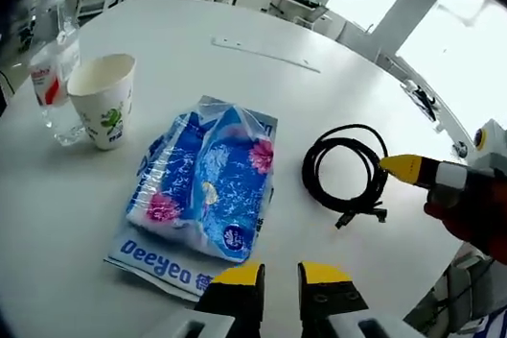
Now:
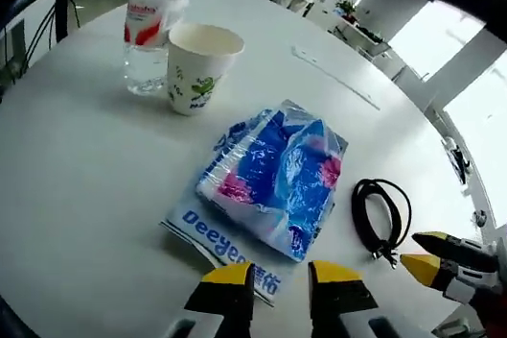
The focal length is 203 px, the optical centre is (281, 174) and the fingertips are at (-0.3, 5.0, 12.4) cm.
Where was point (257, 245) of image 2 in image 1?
[199, 255]
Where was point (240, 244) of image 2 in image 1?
[182, 259]
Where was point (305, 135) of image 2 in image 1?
[219, 129]
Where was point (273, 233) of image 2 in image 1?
[203, 242]
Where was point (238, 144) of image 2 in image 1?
[157, 161]
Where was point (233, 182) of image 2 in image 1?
[159, 201]
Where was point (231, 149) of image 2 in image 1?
[151, 169]
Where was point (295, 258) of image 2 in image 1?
[234, 259]
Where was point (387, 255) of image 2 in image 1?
[368, 210]
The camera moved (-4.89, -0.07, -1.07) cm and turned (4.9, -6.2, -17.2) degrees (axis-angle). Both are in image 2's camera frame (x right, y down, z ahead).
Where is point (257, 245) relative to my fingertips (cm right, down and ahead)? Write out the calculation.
Match in image 1: (199, 255)
Lens distortion: too large to triangulate
Depth ≈ 15.4 cm
Right of the camera ≈ -1.9 cm
Down from the camera ≈ 5.7 cm
From the fingertips = (right, down, depth) − fingertips = (-1.9, 5.7, 15.4) − (-0.3, 5.0, 12.4) = (-1.6, 0.7, 3.0) cm
Between the fingers? no
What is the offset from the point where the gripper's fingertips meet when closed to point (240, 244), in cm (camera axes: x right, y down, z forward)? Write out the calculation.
Match in image 1: (182, 259)
Lens distortion: too large to triangulate
Depth ≈ 14.2 cm
Right of the camera ≈ -3.1 cm
Down from the camera ≈ 5.2 cm
From the fingertips = (right, down, depth) − fingertips = (-3.1, 5.2, 14.2) − (-0.3, 5.0, 12.4) = (-2.8, 0.2, 1.8) cm
Between the fingers? no
